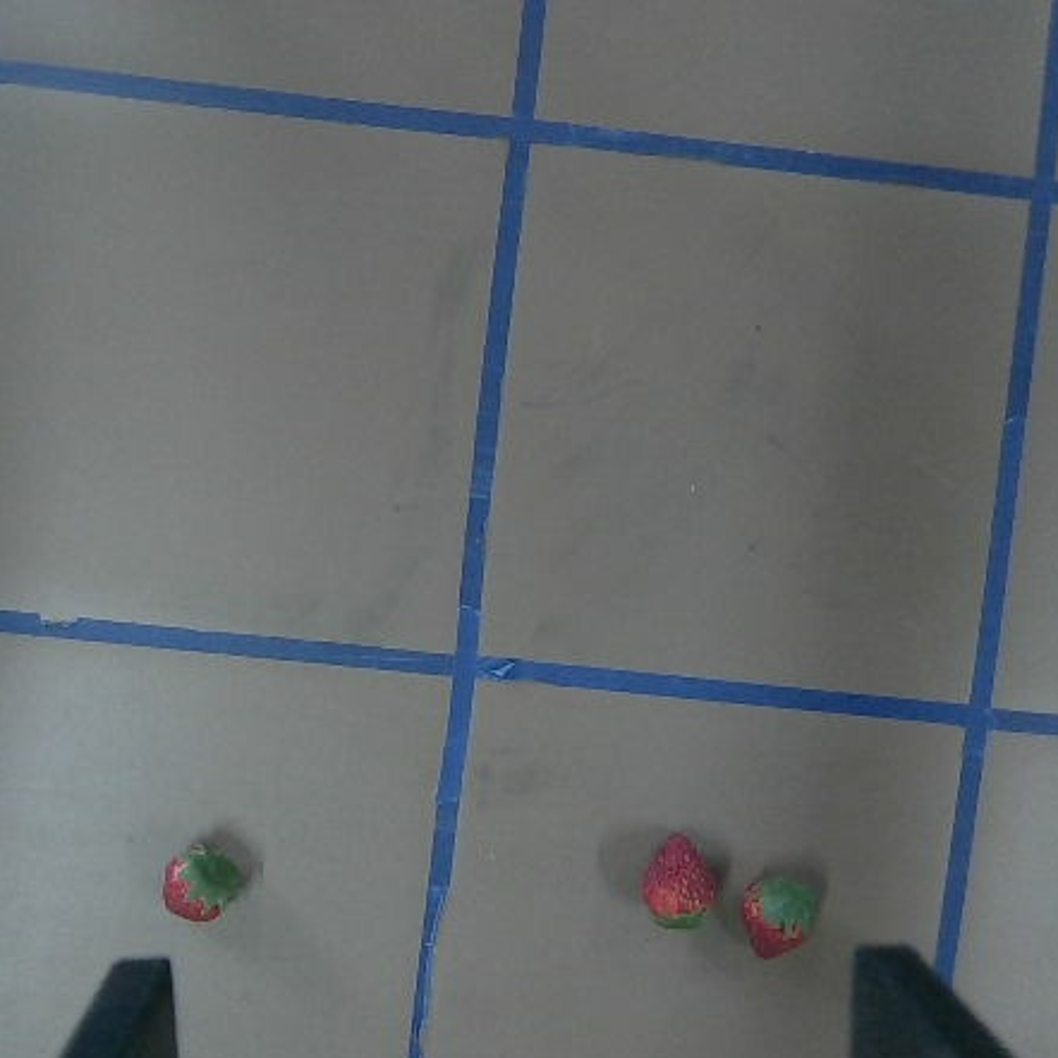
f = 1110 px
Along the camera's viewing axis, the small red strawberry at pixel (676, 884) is 48 cm out.
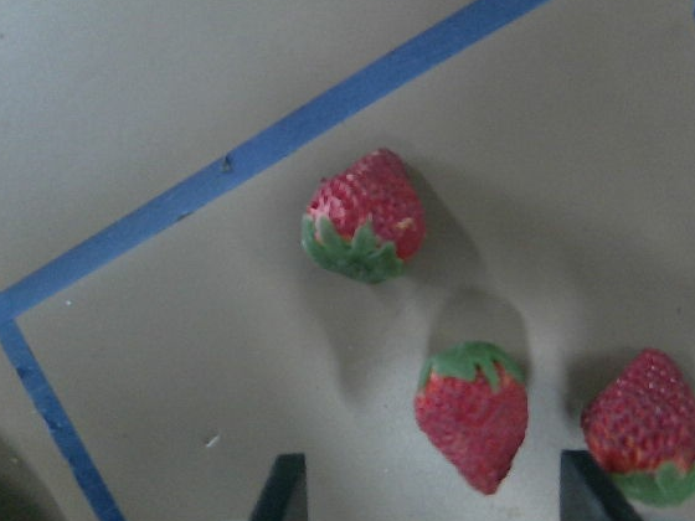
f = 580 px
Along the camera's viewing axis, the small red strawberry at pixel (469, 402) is 15 cm out.
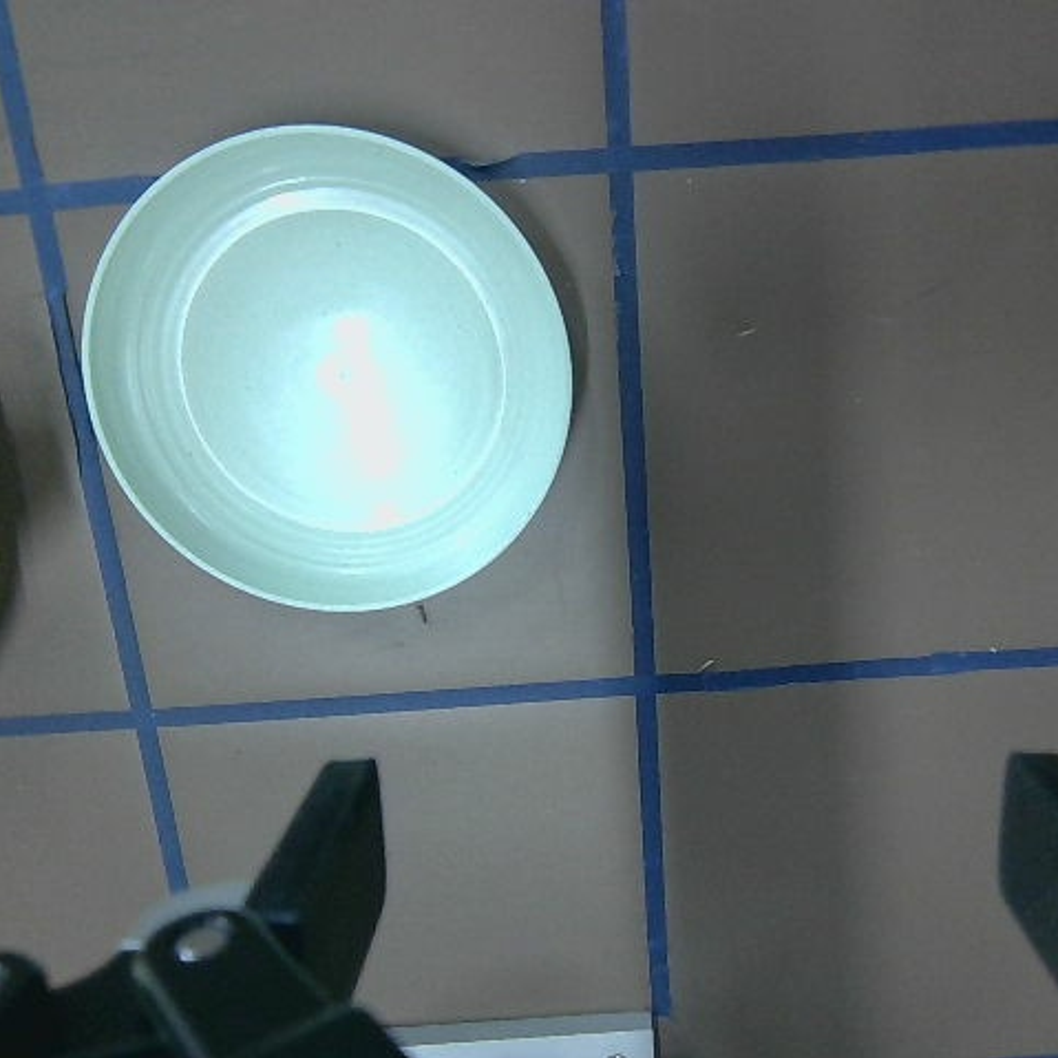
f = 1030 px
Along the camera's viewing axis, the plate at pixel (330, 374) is 44 cm out.
